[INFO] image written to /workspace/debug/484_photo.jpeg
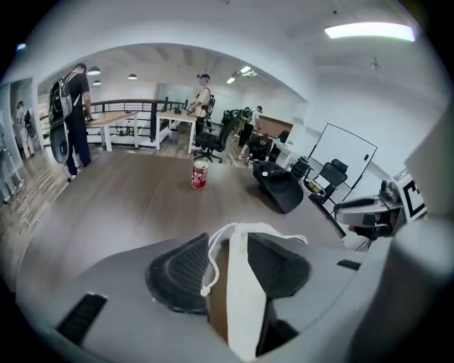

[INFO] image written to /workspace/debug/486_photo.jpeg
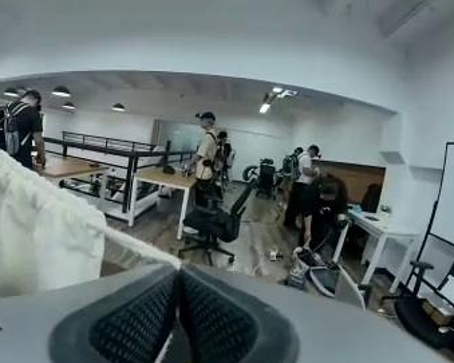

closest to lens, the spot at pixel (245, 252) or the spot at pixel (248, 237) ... The spot at pixel (245, 252).
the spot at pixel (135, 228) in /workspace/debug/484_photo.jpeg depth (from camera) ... 0.204 m.
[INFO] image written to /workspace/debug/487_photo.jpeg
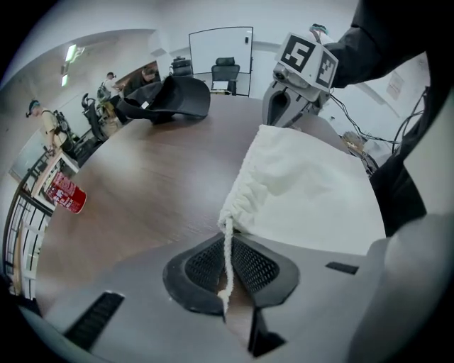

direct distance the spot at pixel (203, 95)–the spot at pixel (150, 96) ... 0.174 m.
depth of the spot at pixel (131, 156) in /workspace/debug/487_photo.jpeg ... 0.185 m.
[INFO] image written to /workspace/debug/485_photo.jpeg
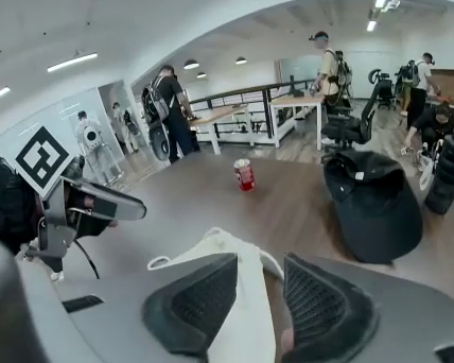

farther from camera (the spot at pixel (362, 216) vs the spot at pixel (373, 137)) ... The spot at pixel (373, 137).
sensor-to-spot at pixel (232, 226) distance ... 0.391 m.
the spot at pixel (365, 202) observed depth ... 0.287 m.
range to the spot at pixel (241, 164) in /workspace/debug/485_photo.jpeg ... 0.466 m.
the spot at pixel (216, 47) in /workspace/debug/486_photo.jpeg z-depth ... 2.227 m.
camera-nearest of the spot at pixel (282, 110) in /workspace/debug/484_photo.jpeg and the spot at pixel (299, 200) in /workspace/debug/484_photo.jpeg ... The spot at pixel (299, 200) in /workspace/debug/484_photo.jpeg.
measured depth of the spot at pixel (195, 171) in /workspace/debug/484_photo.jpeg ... 0.348 m.
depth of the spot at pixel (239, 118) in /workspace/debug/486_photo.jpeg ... 5.086 m.
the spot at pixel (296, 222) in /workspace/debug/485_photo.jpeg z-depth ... 0.340 m.
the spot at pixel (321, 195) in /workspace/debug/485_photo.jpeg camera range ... 0.379 m.
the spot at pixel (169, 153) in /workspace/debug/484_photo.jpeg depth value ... 2.028 m.
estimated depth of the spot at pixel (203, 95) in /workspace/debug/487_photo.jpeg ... 0.278 m.
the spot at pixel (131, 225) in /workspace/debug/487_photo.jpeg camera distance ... 0.108 m.
